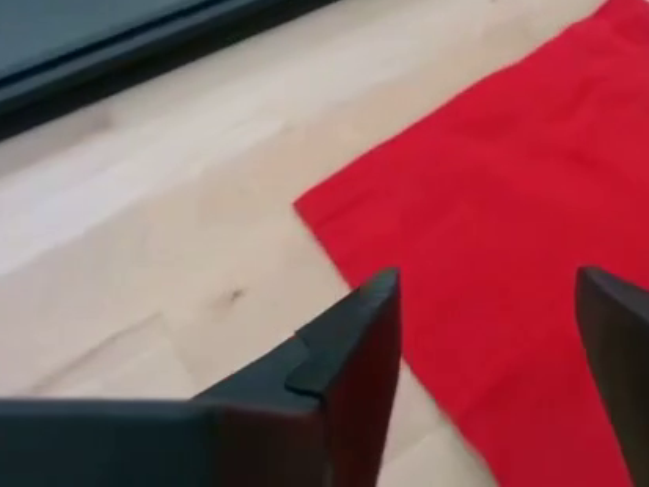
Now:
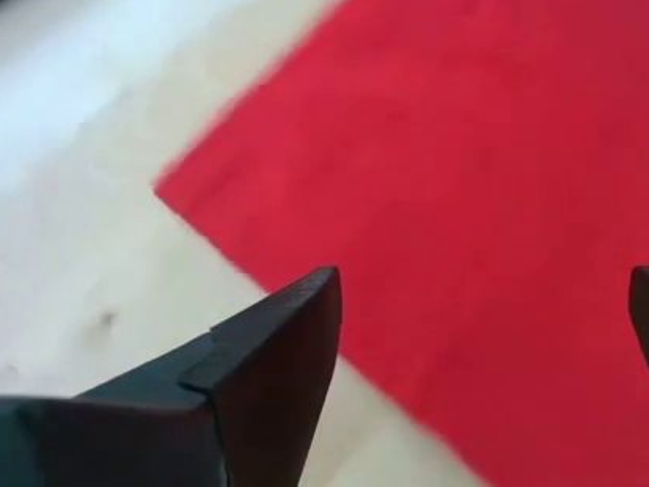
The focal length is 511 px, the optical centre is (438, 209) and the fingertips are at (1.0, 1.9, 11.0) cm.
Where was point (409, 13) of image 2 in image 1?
[517, 107]
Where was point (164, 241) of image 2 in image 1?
[292, 244]
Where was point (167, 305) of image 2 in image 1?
[283, 294]
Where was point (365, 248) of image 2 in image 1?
[445, 277]
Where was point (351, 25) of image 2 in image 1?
[468, 110]
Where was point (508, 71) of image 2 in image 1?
[590, 164]
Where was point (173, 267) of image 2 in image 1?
[294, 265]
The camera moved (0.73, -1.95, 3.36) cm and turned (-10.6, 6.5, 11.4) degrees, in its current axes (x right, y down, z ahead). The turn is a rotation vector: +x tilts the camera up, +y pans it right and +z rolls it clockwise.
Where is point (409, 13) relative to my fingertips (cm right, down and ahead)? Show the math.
In image 1: (517, 107)
Lens distortion: small
Corrected for the turn = (517, 107) rotated by (10.6, -6.5, -11.4) degrees = (429, -3)
Disparity in x = 429 - 409 = 20 px
Pixels from centre = 429 - 438 = -9 px
Depth = (focal length * move right - pixels from centre * move ahead) / disparity = (511 * 0.73 - (-9) * 3.36) / 20 = (373.03 - (-30.24)) / 20 = 403.27 / 20 = 20.2 cm
Right of the camera = (x - centre x) * depth / focal length = (409 - 438) * 20.2 / 511 = -1.1 cm
Down from the camera = (y - centre y) * depth / focal length = (13 - 209) * 20.2 / 511 = -7.7 cm
Offset = (right, down, depth) - fingertips = (-1.1, -7.7, 20.2) - (1.0, 1.9, 11.0) = (-2.1, -9.6, 9.2) cm
Between the fingers? no
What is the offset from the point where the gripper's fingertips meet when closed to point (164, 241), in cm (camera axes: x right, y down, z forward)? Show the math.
In image 1: (292, 244)
Lens distortion: small
Corrected for the turn = (292, 244) rotated by (10.6, -6.5, -11.4) degrees = (228, 185)
Disparity in x = 228 - 164 = 64 px
Pixels from centre = 228 - 438 = -210 px
Depth = (focal length * move right - pixels from centre * move ahead) / disparity = (511 * 0.73 - (-210) * 3.36) / 64 = (373.03 - (-705.6)) / 64 = 1078.63 / 64 = 16.9 cm
Right of the camera = (x - centre x) * depth / focal length = (164 - 438) * 16.9 / 511 = -9.1 cm
Down from the camera = (y - centre y) * depth / focal length = (241 - 209) * 16.9 / 511 = 1.1 cm
Offset = (right, down, depth) - fingertips = (-9.1, 1.1, 16.9) - (1.0, 1.9, 11.0) = (-10.1, -0.8, 5.9) cm
Between the fingers? no
